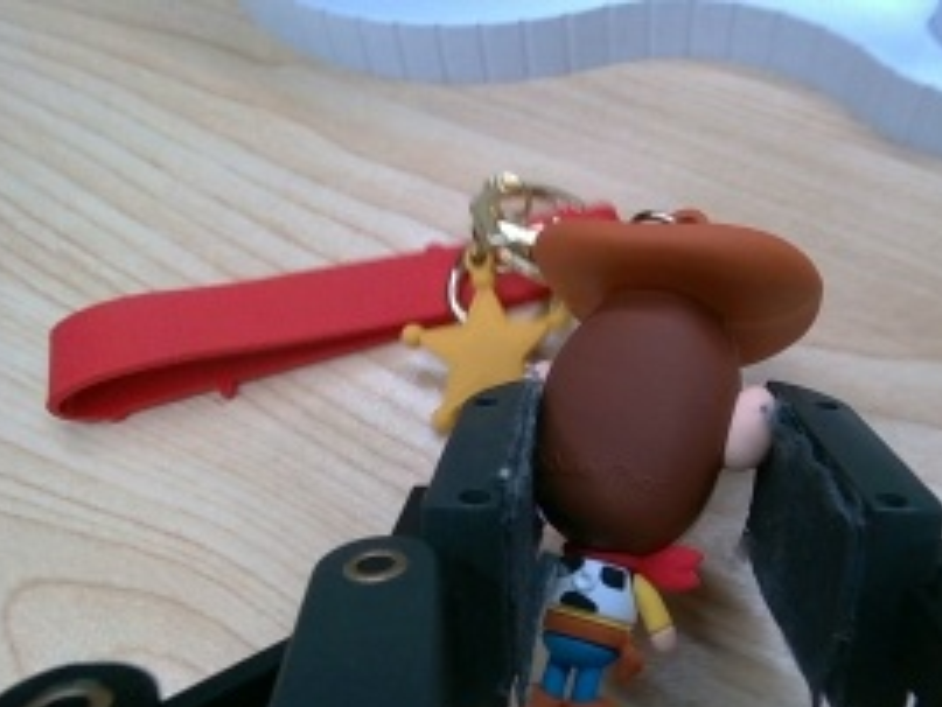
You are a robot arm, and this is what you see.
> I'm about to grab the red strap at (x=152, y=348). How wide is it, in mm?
17 mm.
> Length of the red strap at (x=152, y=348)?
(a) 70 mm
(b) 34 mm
(a) 70 mm
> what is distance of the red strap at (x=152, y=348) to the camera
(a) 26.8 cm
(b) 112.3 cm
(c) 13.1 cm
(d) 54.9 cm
(c) 13.1 cm
